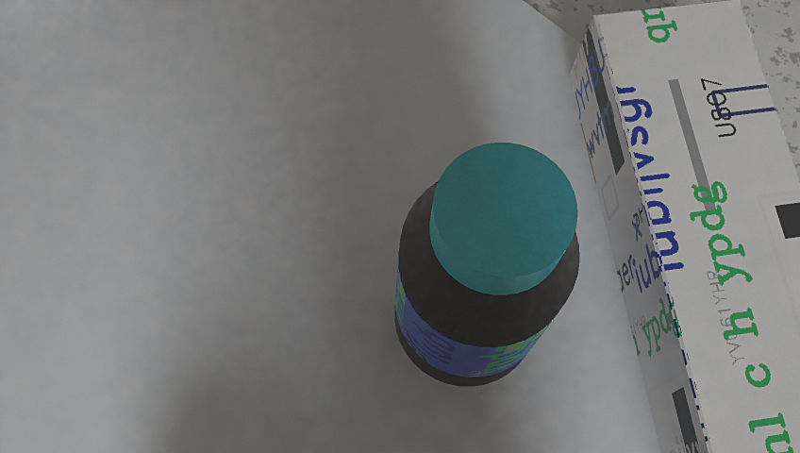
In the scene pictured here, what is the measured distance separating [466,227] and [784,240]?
10.5cm

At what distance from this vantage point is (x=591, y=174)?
28.0cm

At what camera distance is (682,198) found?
23.8cm

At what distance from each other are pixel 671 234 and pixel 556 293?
2.14 inches

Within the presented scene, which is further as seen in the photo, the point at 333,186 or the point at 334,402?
the point at 333,186

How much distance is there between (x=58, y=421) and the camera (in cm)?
24.9

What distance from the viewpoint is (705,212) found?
0.776 ft

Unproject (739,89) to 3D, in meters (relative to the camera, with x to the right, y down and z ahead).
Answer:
(0.097, -0.039, 0.250)

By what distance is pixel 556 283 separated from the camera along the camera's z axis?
0.20m

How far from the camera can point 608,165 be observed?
0.860 ft

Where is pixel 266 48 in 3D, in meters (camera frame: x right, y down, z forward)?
(-0.045, -0.060, 0.293)

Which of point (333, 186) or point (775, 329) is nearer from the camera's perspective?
point (775, 329)

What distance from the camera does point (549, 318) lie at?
20.0cm

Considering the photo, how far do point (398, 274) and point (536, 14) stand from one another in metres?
0.13

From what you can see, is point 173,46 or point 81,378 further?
point 173,46

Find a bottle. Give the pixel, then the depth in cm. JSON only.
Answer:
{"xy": [485, 263], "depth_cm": 17.7}

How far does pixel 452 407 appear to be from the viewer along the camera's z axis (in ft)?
0.83
